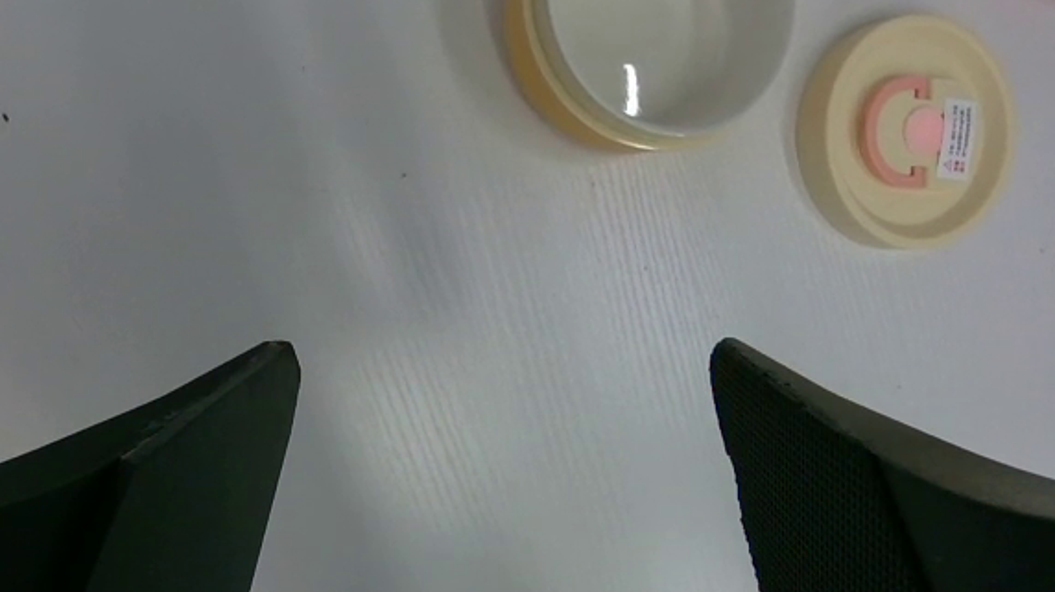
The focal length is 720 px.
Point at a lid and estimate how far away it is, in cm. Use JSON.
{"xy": [908, 113], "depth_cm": 34.9}
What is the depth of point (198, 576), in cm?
10.4
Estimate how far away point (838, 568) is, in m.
0.09
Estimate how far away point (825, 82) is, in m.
0.34
